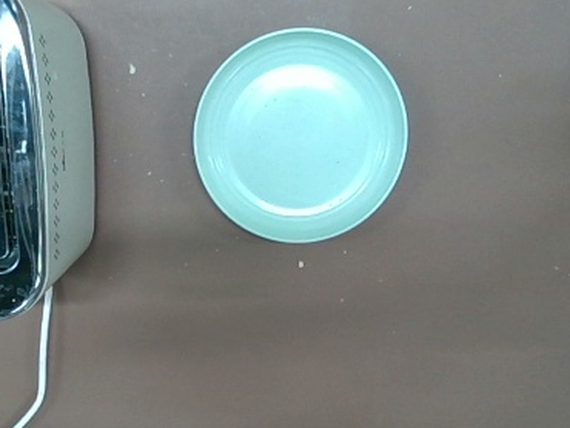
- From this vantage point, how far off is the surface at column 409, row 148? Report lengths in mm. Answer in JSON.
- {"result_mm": 603}
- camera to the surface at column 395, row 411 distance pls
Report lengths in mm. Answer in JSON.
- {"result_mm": 658}
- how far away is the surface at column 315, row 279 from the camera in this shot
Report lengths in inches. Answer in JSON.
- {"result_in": 24.4}
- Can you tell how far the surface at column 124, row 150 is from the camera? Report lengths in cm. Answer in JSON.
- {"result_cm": 57.7}
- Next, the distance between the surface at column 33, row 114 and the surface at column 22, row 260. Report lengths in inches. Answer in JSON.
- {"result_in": 4.1}
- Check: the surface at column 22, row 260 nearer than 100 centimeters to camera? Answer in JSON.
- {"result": true}
